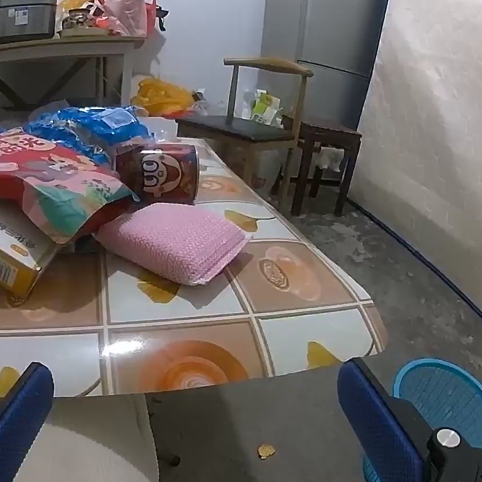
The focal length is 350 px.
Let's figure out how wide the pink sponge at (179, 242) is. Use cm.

Approximately 9.3 cm.

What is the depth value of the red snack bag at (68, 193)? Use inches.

Approximately 8.9 in.

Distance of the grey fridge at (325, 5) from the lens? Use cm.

Approximately 150.7 cm.

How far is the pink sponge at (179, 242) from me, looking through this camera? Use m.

Approximately 0.260 m.

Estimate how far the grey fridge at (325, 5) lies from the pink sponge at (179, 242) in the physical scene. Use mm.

Approximately 2104 mm.

